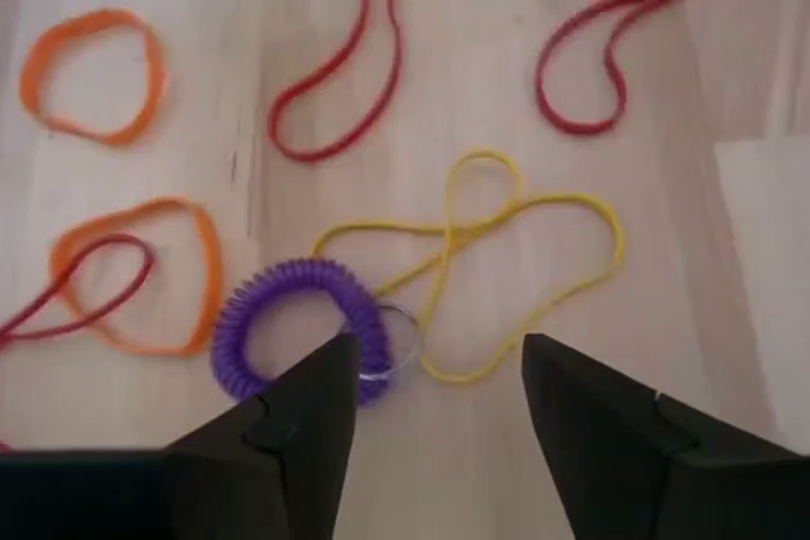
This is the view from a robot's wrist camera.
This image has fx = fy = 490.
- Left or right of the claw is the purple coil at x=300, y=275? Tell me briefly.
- To line up with the purple coil at x=300, y=275, the gripper must shift left.
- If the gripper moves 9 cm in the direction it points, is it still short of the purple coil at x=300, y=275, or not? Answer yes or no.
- no
